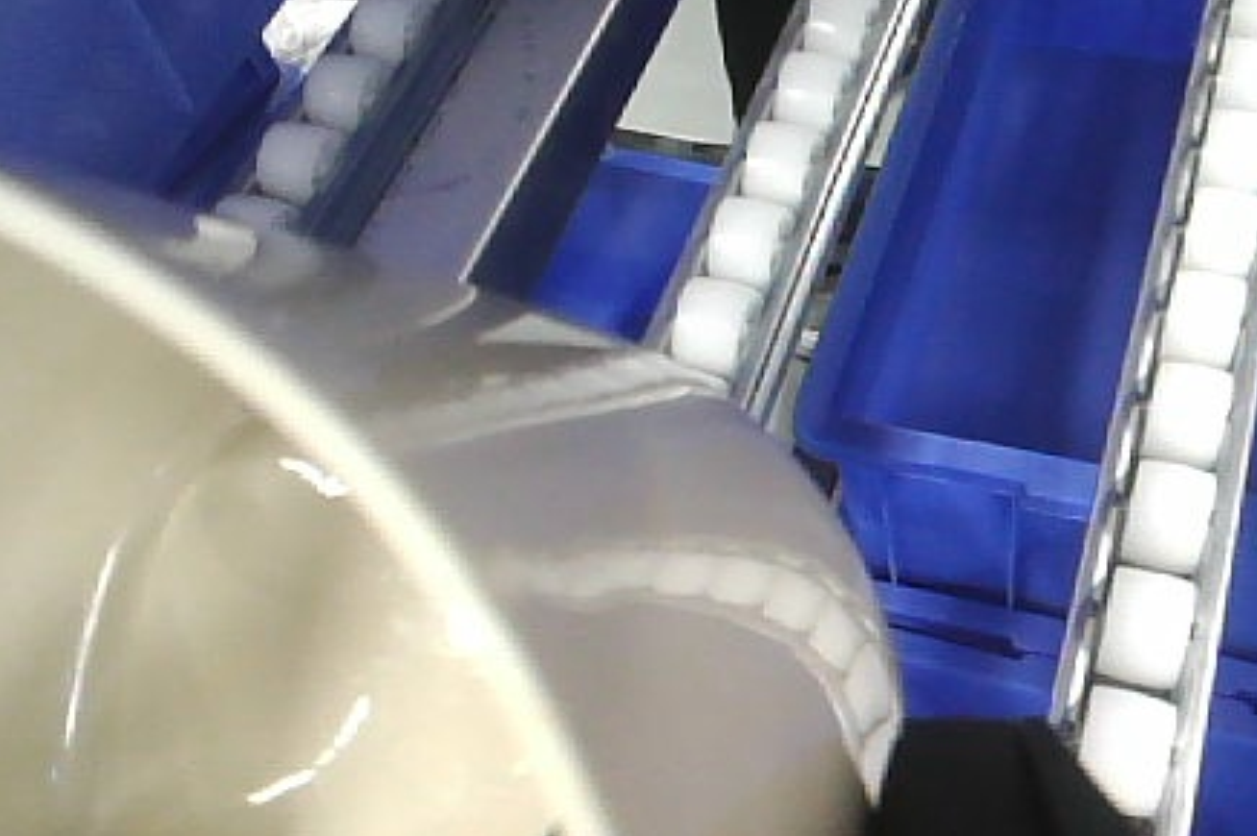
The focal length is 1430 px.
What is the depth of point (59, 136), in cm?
42.7
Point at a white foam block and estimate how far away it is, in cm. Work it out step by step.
Pixel: (1128, 730)
Opposite edges: (1081, 742), (1168, 762)
Size in the image = √((1168 - 1081)² + (762 - 742)²) = 89 px
Real size ≈ 2.2 cm
Distance from the camera = focal length · real size / size in the image = 1430 · 2.2 / 89 = 35.3 cm
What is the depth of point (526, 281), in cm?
46.0
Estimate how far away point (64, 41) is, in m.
0.421
